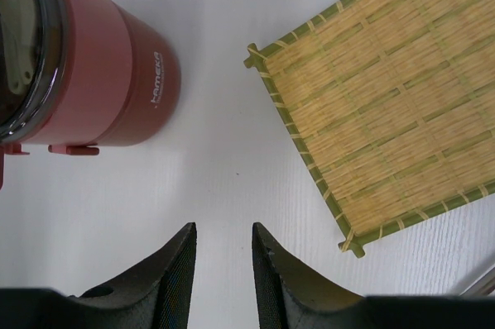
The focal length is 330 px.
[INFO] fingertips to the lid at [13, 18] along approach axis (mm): 155
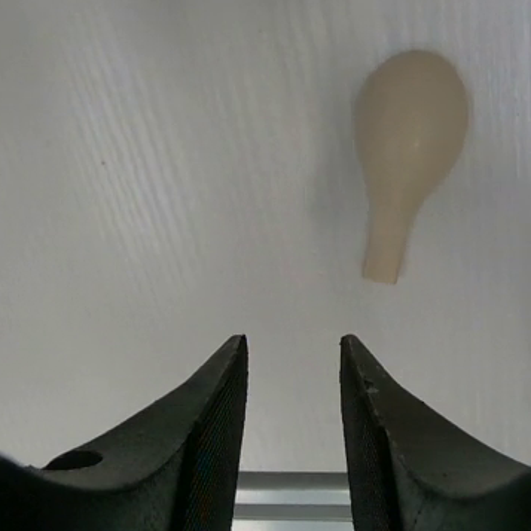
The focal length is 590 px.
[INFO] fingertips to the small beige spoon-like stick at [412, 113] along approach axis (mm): 70
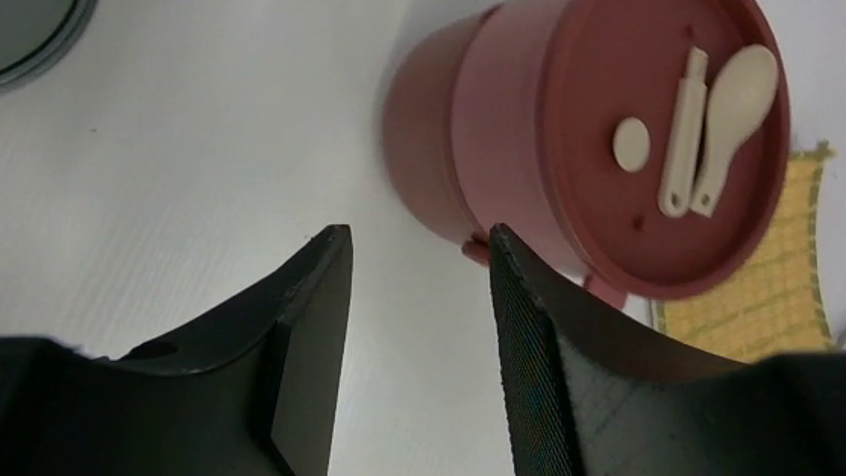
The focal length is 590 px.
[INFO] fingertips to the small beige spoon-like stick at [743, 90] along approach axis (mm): 108
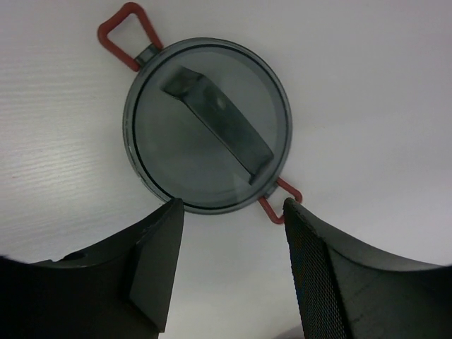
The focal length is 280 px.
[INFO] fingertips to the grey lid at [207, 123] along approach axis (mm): 64
